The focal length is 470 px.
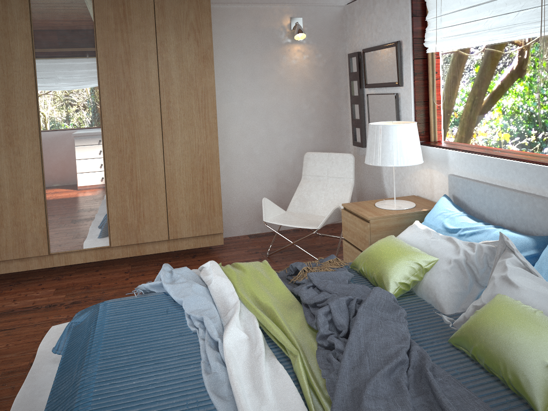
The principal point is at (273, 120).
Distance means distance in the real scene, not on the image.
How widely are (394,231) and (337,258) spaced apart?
0.59 meters

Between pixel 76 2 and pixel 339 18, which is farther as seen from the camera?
pixel 339 18

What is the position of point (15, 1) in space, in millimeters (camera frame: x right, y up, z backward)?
(-1858, 856, -3360)

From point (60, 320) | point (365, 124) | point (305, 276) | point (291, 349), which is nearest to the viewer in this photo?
point (291, 349)

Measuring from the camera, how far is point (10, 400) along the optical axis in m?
2.15

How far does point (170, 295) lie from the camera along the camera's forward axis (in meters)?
2.37

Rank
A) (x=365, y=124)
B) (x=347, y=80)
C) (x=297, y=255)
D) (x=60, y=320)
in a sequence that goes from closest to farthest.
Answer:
(x=60, y=320) < (x=297, y=255) < (x=365, y=124) < (x=347, y=80)

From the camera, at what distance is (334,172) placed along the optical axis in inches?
161

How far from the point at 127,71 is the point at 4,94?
34.3 inches

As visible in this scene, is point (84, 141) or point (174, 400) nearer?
point (174, 400)

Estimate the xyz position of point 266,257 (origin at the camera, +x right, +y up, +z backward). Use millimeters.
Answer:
(-60, -1130, -3853)

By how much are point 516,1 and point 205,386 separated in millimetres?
2524

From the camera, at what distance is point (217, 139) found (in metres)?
3.79

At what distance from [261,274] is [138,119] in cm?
171

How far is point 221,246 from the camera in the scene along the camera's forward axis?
4196mm

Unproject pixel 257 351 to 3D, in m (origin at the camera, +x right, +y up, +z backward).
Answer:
(-0.06, -0.89, -1.81)

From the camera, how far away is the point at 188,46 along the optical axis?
12.1 feet

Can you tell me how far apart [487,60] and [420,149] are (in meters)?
0.72

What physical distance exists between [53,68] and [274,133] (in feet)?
6.66

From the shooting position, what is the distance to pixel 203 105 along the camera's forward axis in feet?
12.3

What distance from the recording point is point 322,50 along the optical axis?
15.2ft

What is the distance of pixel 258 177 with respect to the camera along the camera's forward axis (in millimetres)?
4515

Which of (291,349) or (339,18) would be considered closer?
(291,349)
